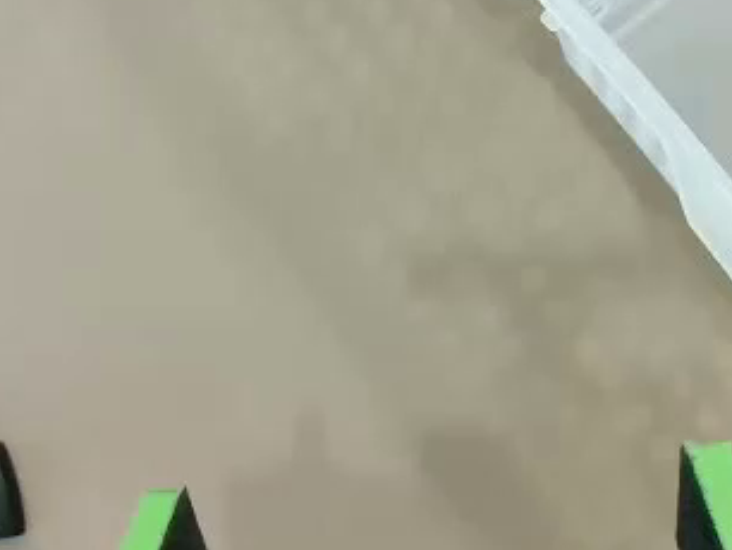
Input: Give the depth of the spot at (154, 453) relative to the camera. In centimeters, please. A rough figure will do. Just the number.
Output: 26
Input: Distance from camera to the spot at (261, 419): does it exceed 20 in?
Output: no
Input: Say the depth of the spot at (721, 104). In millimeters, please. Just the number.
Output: 233
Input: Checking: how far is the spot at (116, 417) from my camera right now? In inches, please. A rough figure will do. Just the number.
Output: 11
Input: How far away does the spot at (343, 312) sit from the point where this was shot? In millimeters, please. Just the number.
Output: 254
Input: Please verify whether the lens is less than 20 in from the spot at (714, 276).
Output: yes
